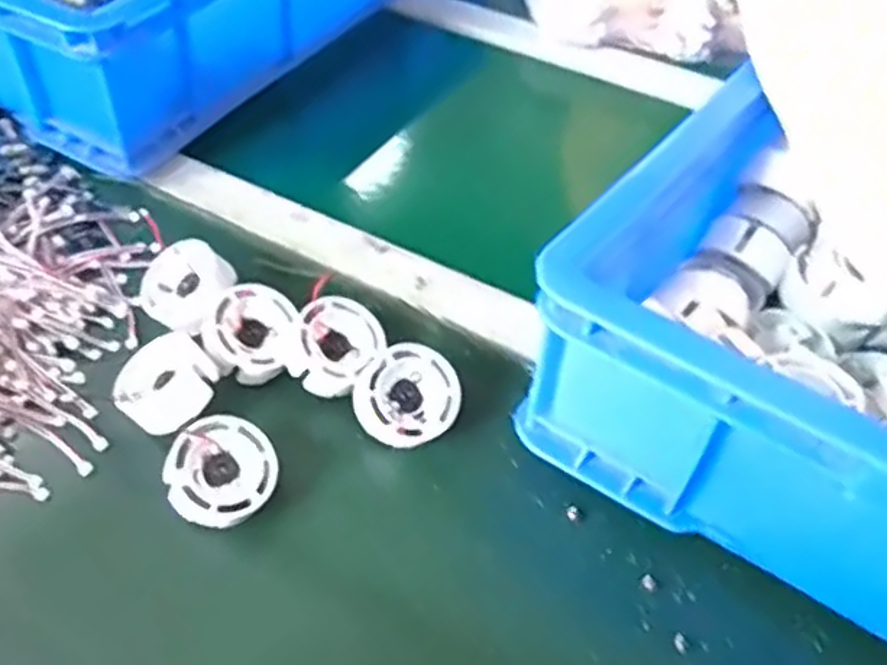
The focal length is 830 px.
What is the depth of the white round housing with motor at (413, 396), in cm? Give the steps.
Edges: (351, 396), (462, 396)
True size ≈ 6.3 cm
Size in the image = 462 - 351 = 111 px
Depth = focal length × true size / size in the image = 830 × 6.3 / 111 = 47.1 cm
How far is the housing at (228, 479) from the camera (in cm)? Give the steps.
Edges: (162, 472), (280, 472)
True size ≈ 6.3 cm
Size in the image = 280 - 162 = 118 px
Depth = focal length × true size / size in the image = 830 × 6.3 / 118 = 44.3 cm
